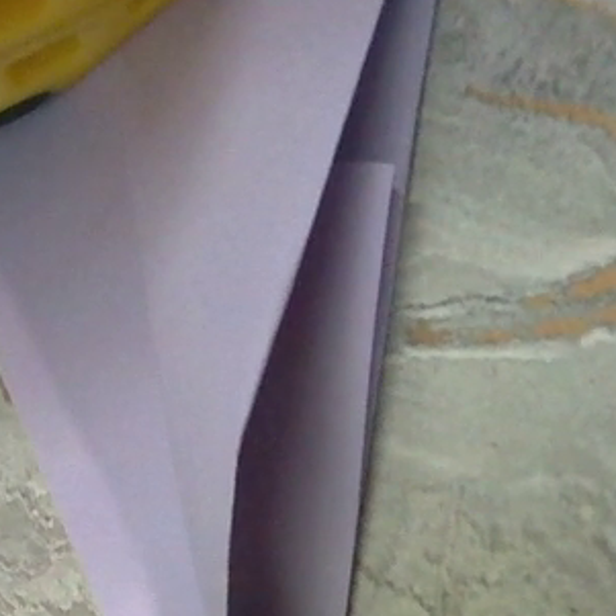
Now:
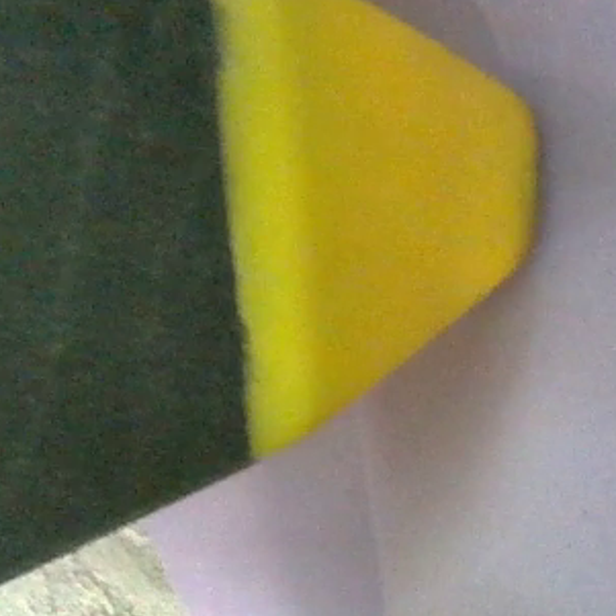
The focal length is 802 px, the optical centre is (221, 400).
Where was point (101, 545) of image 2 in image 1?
out of view
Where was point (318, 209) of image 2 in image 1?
out of view
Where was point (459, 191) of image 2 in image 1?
out of view
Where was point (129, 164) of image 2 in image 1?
out of view
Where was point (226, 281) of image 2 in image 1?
out of view
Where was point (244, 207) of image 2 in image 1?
out of view
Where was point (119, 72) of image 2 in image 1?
out of view
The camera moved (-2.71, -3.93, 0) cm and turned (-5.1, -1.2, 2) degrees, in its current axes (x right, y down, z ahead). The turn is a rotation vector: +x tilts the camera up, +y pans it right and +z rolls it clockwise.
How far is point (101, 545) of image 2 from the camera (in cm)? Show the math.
Match in image 1: out of view, so can't triangulate
Depth ~ 14.5 cm
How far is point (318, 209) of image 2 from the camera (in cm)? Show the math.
Match in image 1: out of view, so can't triangulate
Depth ~ 5.5 cm
